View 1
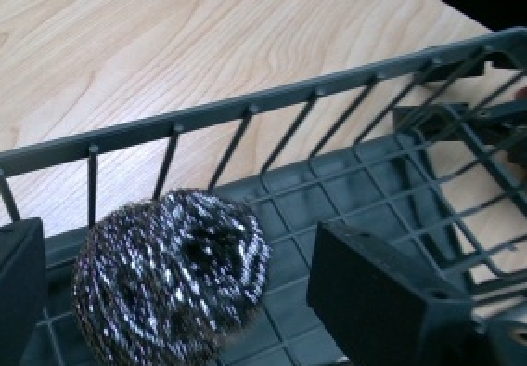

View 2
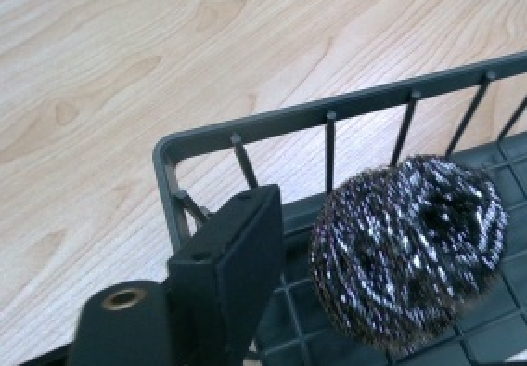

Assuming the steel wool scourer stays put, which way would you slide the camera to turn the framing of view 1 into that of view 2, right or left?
Left

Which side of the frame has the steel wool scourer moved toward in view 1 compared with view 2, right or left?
Left

